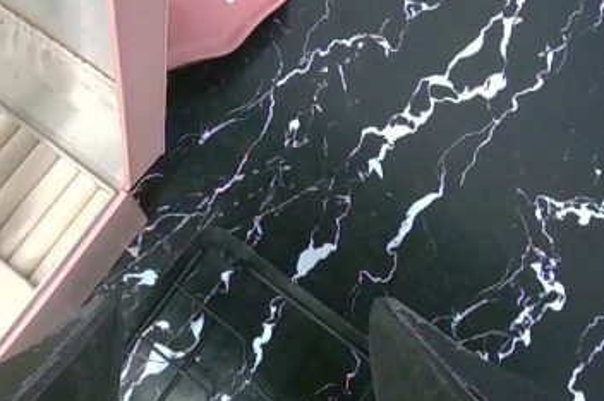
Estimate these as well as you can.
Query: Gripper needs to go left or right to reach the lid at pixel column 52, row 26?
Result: Left
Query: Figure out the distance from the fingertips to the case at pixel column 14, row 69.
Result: 0.225 metres
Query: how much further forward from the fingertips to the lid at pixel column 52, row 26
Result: 0.161 metres
